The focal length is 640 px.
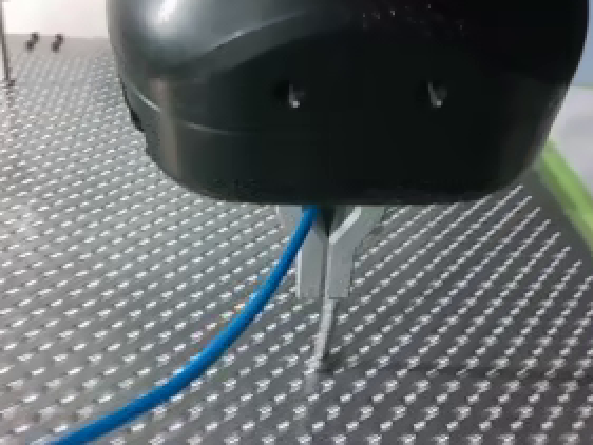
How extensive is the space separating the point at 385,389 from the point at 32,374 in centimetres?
21.0

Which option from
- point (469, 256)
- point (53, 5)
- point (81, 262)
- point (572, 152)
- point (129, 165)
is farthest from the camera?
point (53, 5)

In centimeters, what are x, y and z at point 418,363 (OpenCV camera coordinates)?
(7.9, 9.1, 41.1)

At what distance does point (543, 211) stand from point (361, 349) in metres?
0.27

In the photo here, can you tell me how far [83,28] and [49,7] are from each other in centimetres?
4.6

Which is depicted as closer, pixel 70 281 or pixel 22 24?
pixel 70 281

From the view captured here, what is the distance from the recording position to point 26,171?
1.787 feet

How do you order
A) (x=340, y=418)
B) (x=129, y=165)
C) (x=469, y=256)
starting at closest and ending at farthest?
1. (x=340, y=418)
2. (x=469, y=256)
3. (x=129, y=165)

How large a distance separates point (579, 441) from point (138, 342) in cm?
26.9

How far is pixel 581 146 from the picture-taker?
0.74 meters

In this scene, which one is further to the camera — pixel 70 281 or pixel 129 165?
pixel 129 165

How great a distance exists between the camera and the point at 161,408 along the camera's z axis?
35.3 centimetres

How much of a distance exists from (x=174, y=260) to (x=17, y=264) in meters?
0.11

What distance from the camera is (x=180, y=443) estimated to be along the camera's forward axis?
13.28 inches

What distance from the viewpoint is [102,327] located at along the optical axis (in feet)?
1.31

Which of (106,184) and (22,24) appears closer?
(106,184)

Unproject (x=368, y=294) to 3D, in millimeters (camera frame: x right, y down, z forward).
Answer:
(52, 52, 464)

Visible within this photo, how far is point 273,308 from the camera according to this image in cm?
43.8

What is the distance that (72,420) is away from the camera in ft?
1.12

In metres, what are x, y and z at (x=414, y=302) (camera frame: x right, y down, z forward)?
(0.085, 0.058, 0.463)

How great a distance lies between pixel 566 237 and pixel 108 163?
1.337ft

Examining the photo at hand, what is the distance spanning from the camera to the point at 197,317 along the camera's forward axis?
1.387ft

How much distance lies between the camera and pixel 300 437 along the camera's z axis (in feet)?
1.16
